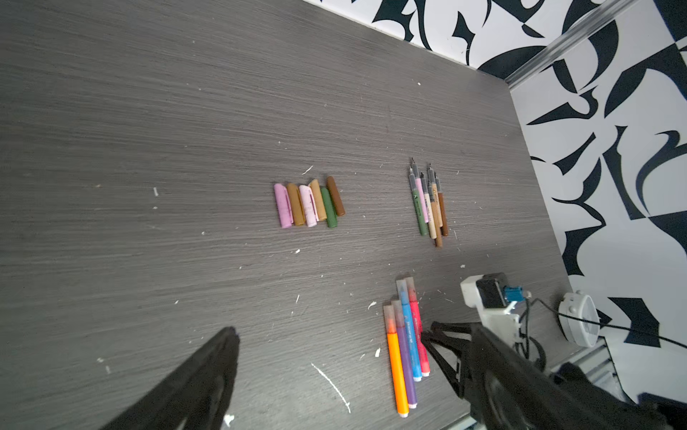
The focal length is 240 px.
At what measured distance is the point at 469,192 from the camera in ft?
1.761

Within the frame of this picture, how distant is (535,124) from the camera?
29.67 inches

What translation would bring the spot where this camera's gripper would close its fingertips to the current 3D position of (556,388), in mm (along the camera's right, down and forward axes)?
(56, -4, -29)

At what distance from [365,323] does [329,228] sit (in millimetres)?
139

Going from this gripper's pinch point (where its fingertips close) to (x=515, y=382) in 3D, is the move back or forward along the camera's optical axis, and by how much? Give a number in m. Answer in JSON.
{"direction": "back", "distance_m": 0.024}

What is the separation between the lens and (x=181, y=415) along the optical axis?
0.067 metres

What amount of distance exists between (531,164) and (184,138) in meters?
0.834

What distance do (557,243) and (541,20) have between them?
55.0 cm

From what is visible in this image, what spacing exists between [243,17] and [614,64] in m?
0.862

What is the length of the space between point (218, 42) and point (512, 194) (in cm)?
69.1

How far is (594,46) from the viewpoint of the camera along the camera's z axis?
2.064ft

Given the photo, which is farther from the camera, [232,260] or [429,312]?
[429,312]

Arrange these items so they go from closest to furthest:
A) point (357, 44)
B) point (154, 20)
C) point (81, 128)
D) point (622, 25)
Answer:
point (81, 128) → point (154, 20) → point (357, 44) → point (622, 25)

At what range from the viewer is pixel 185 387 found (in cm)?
6.7

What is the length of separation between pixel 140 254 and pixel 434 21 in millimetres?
717

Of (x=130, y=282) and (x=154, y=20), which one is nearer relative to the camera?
(x=130, y=282)

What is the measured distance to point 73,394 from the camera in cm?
21.5

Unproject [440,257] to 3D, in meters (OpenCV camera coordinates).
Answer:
(0.164, 0.090, 0.448)

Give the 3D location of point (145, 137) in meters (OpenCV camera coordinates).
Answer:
(-0.252, -0.077, 0.291)

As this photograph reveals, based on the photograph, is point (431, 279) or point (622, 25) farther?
point (622, 25)

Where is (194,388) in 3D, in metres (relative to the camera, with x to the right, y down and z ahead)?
(-0.047, 0.051, 0.071)

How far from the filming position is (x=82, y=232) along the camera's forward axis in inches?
9.64

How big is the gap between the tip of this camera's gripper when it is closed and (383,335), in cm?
29.9

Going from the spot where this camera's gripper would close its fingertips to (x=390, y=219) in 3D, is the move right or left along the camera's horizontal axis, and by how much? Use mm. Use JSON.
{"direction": "right", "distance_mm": 67}

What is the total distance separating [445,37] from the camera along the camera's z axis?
63.2 cm

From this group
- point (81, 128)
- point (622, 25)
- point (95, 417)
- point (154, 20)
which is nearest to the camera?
point (95, 417)

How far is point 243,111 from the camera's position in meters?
0.354
